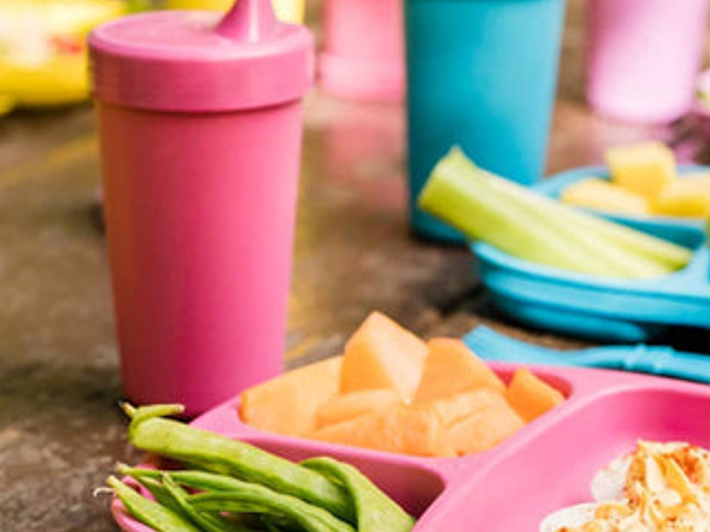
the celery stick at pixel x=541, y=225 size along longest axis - 0.10 meters.
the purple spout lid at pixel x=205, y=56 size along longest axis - 0.07 meters.
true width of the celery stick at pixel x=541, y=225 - 0.02 meters.
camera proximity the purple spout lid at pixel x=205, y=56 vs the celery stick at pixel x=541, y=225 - The purple spout lid.
